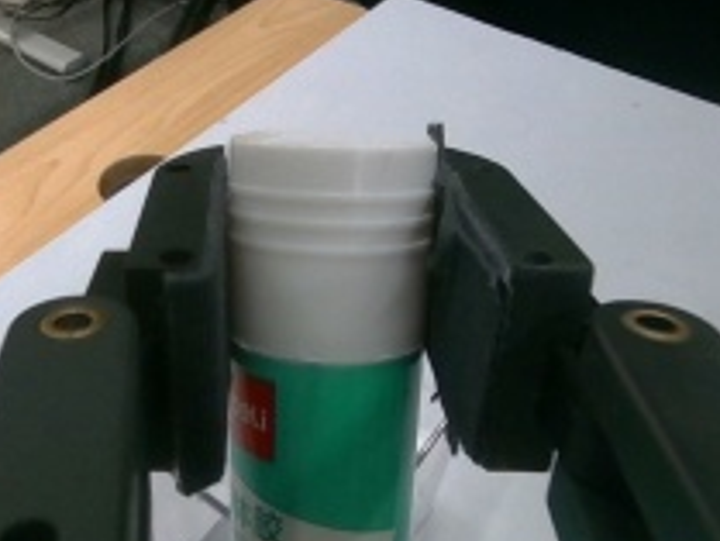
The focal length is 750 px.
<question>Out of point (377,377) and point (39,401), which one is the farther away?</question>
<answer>point (377,377)</answer>
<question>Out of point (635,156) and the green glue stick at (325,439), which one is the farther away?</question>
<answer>point (635,156)</answer>
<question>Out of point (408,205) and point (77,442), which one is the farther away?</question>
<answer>point (408,205)</answer>
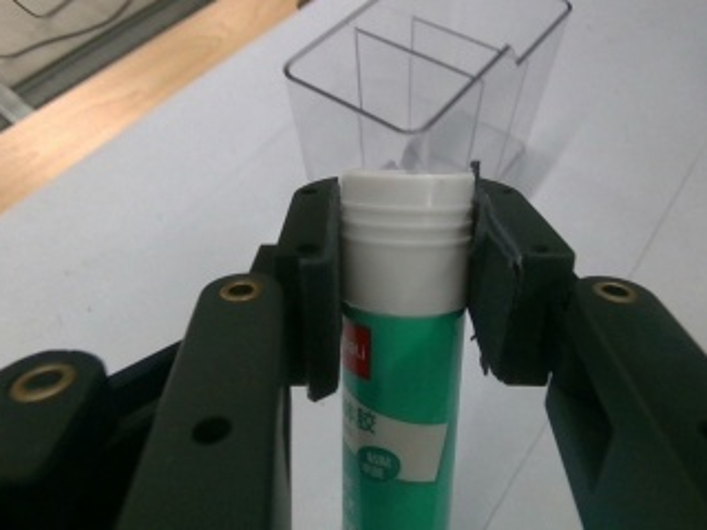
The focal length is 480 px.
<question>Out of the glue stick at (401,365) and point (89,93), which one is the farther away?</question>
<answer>point (89,93)</answer>
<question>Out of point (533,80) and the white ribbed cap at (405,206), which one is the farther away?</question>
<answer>point (533,80)</answer>
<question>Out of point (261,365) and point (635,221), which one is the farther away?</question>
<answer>point (635,221)</answer>
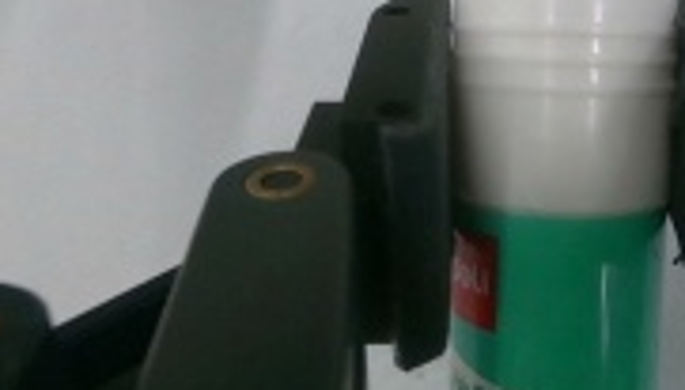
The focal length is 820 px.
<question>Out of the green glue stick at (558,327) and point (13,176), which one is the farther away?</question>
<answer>point (13,176)</answer>
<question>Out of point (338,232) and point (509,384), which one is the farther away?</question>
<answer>point (509,384)</answer>
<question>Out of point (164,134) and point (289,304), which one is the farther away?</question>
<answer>point (164,134)</answer>
